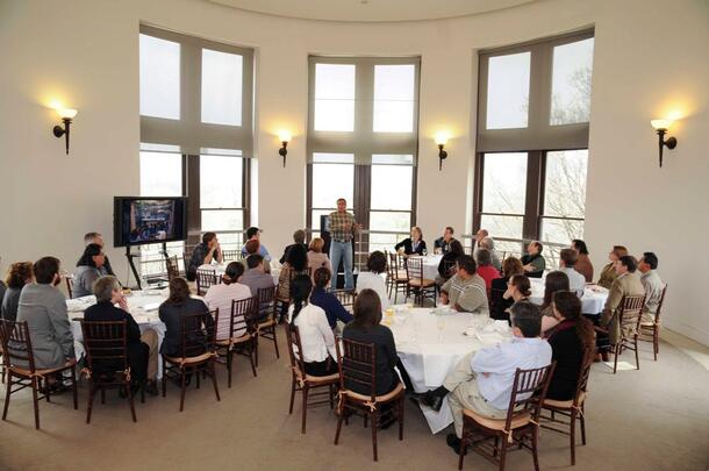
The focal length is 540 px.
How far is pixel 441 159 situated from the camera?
1084cm

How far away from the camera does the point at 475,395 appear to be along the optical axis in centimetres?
381

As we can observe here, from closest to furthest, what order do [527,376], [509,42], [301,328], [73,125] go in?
[527,376] < [301,328] < [73,125] < [509,42]

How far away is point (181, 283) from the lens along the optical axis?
4.82 meters

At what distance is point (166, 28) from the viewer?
943cm

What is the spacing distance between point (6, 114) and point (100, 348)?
4.93 metres

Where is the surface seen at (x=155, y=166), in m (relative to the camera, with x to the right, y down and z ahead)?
(-3.60, -1.24, 9.70)

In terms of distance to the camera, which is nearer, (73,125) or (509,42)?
(73,125)

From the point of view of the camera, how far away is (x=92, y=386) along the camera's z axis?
4516 millimetres

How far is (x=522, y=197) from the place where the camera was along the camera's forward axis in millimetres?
10258

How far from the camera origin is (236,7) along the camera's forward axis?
10141mm

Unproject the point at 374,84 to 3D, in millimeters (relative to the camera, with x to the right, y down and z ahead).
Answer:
(423, -3144, 11180)

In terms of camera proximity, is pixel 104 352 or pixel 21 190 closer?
pixel 104 352

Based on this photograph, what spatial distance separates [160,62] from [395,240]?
5.66 metres

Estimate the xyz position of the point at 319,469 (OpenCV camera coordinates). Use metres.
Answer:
(-0.26, 1.69, 3.88)

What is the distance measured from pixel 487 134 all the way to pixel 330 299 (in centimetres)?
702

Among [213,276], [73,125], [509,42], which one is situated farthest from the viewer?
[509,42]

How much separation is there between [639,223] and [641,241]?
26cm

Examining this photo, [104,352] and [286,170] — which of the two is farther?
[286,170]

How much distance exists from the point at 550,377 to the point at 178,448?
2.81 meters

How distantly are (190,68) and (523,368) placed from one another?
8.51 meters

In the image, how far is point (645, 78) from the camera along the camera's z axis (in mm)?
7914

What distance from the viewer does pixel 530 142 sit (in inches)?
393
